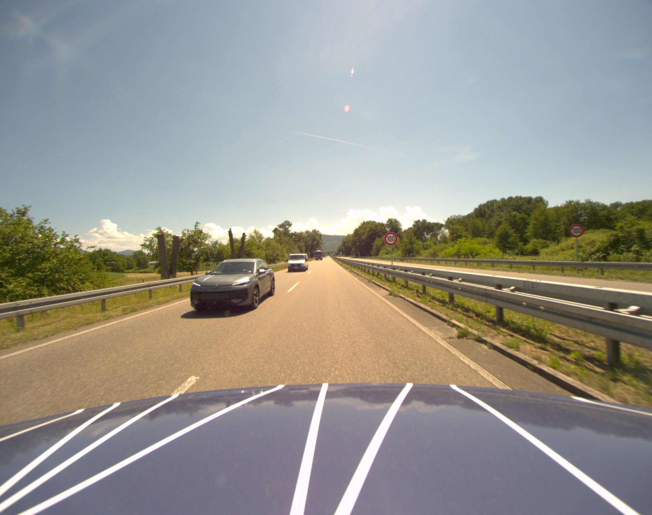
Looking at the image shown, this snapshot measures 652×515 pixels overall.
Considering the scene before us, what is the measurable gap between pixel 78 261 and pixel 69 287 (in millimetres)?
2374

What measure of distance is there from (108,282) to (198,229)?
2780 cm

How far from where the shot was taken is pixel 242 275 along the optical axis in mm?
8445

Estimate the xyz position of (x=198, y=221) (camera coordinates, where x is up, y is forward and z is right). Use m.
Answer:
(5.74, 39.46, -20.33)

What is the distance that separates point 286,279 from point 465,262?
20.6 metres

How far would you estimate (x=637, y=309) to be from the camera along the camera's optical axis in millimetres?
6359

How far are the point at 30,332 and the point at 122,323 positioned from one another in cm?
168

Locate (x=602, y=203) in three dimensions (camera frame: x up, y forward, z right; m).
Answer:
(15.47, 72.06, 79.76)

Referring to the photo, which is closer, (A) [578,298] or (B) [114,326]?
(B) [114,326]

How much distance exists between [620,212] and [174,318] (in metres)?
108

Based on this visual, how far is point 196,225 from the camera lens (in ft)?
130

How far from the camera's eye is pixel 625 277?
1110cm

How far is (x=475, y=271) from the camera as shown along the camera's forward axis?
18720 mm

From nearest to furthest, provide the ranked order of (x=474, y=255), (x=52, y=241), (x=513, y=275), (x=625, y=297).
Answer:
(x=625, y=297)
(x=52, y=241)
(x=513, y=275)
(x=474, y=255)

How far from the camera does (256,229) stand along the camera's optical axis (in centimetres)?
6396

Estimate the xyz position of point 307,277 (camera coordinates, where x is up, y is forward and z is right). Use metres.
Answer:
(-1.60, 20.17, -1.49)

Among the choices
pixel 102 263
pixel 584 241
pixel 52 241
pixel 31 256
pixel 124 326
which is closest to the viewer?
pixel 124 326

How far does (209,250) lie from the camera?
41867 mm

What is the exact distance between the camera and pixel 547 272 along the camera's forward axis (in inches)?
593

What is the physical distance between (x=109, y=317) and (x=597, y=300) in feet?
47.4

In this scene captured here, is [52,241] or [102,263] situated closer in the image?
[52,241]

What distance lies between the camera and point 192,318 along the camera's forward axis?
7.06 m
